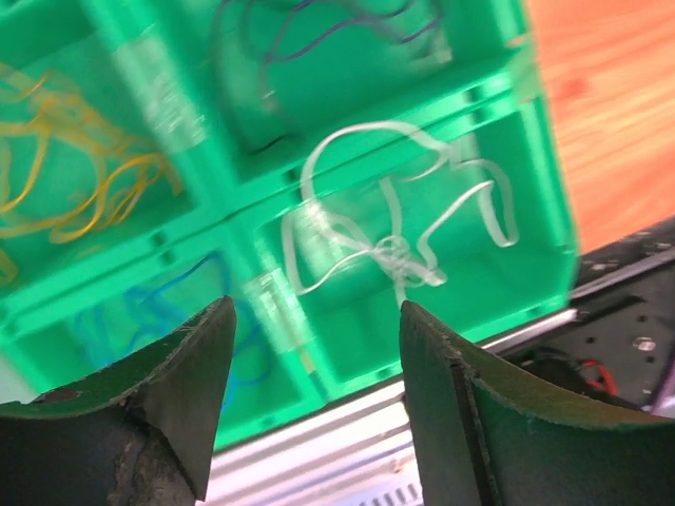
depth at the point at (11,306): 21.5 cm
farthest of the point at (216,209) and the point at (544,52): the point at (544,52)
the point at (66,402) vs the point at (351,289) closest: the point at (66,402)
